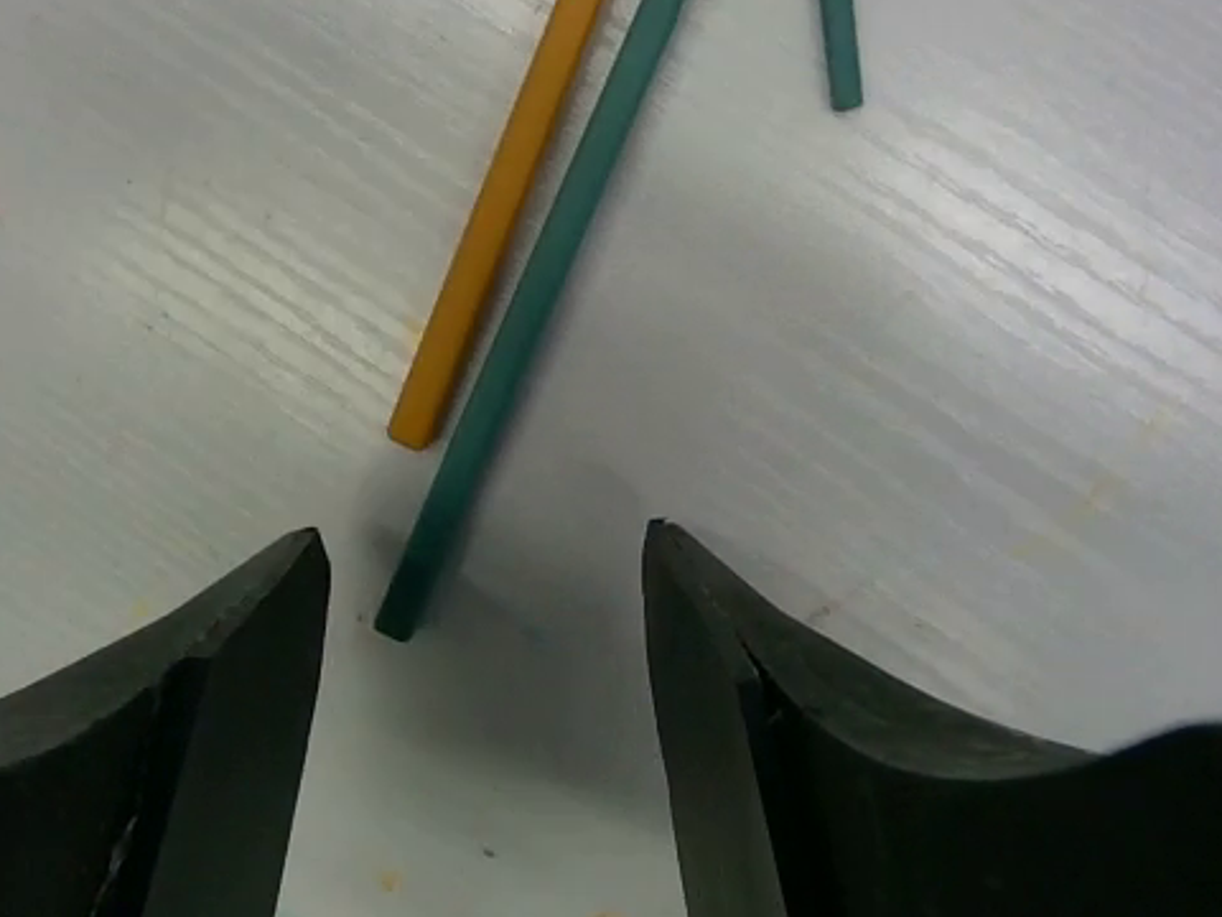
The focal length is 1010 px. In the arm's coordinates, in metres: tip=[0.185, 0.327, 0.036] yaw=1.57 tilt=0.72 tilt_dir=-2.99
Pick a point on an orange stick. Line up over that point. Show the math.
Orange stick: pixel (439, 362)
Where the gripper would land: (496, 529)
Offset right in the image ≈ -0.007 m
Offset up in the image ≈ 0.027 m
Image right, in the arm's axes = (cos(yaw), sin(yaw)) = (cos(1.57), sin(1.57)) = (0.001, 1.000)
Image up, in the arm's axes = (-sin(yaw), cos(yaw)) = (-1.000, 0.001)
Move = offset right × image right + offset up × image up = -0.007 × (0.001, 1.000) + 0.027 × (-1.000, 0.001) = (-0.027, -0.007) m
Target = tip + move = (0.185, 0.327) + (-0.027, -0.007) = (0.158, 0.320) m
Distance to move = √((-0.027)² + (-0.007)²) = 0.028 m
Already lined up (within 0.02 m)? 0.028 ≥ 0.02, so no
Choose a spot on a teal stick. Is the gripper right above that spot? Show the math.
Teal stick: pixel (518, 342)
Where the gripper would land: (496, 529)
Offset right in the image ≈ 0.005 m
Offset up in the image ≈ 0.030 m
Image right, in the arm's axes = (cos(yaw), sin(yaw)) = (cos(1.57), sin(1.57)) = (0.001, 1.000)
Image up, in the arm's axes = (-sin(yaw), cos(yaw)) = (-1.000, 0.001)
Move = offset right × image right + offset up × image up = 0.005 × (0.001, 1.000) + 0.030 × (-1.000, 0.001) = (-0.030, 0.005) m
Target = tip + move = (0.185, 0.327) + (-0.030, 0.005) = (0.155, 0.332) m
Distance to move = √((-0.030)² + 0.005²) = 0.030 m
Lined up (within 0.02 m)? 0.030 ≥ 0.02, so no
